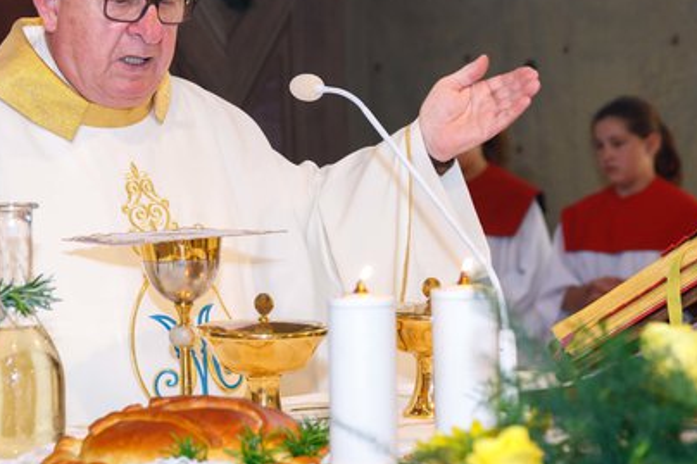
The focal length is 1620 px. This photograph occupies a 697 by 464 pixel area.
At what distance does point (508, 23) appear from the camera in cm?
1073

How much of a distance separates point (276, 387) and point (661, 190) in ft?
19.8

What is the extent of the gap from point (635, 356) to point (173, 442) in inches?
27.6

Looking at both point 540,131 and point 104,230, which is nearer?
point 104,230

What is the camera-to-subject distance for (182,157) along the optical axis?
356 cm

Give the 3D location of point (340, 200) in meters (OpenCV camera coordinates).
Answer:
(-0.02, -0.07, 3.42)

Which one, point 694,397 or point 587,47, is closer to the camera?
point 694,397

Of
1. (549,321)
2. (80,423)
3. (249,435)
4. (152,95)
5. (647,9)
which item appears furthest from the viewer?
(647,9)

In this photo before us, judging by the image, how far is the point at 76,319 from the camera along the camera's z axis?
3190mm

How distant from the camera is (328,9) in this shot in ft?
37.1

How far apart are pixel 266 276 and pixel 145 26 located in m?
0.60

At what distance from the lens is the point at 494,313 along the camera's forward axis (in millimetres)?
1606

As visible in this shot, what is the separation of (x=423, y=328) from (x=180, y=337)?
1.18 ft

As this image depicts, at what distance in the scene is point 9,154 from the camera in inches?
130

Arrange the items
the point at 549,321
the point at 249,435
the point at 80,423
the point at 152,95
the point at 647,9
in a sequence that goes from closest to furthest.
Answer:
1. the point at 249,435
2. the point at 80,423
3. the point at 152,95
4. the point at 549,321
5. the point at 647,9

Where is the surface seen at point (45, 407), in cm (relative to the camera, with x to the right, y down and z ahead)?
(-39, 23, 206)

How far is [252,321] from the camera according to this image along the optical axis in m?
2.32

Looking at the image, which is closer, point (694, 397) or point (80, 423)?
point (694, 397)

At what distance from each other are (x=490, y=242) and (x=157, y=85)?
17.1 feet

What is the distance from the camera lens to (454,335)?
1.83 metres

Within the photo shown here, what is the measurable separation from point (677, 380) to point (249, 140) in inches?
99.2

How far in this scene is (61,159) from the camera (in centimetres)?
337

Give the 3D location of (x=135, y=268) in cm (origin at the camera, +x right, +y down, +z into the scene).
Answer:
(-43, 7, 326)
